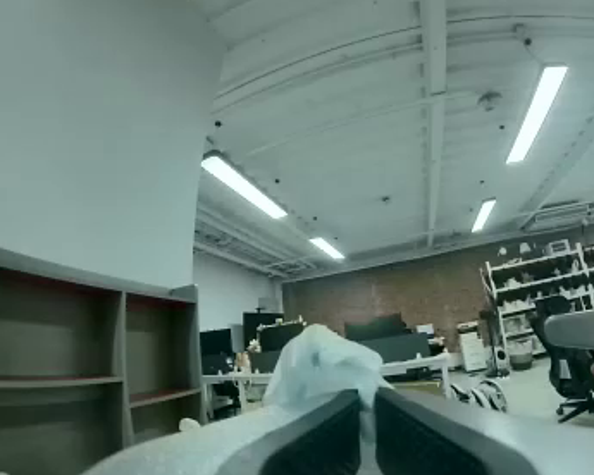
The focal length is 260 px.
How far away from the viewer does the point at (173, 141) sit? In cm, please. about 106.5cm
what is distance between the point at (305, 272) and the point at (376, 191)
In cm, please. about 240.9cm
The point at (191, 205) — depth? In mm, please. about 1108mm
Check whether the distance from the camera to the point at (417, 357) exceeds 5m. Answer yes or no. no
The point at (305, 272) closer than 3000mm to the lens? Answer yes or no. no
